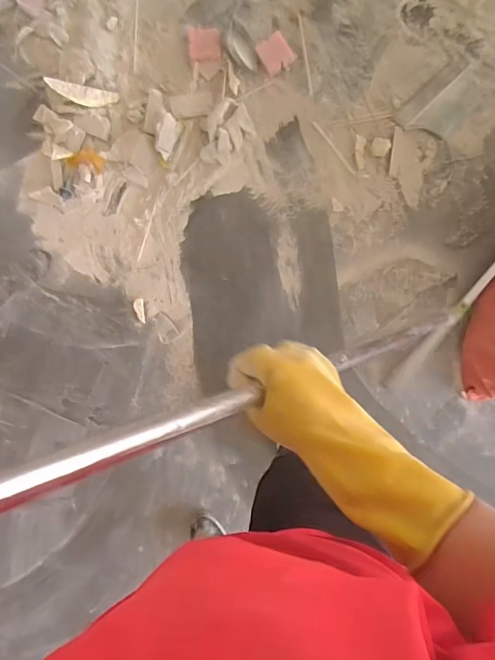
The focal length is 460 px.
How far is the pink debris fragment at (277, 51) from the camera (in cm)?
105.9
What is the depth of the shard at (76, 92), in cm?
110.3
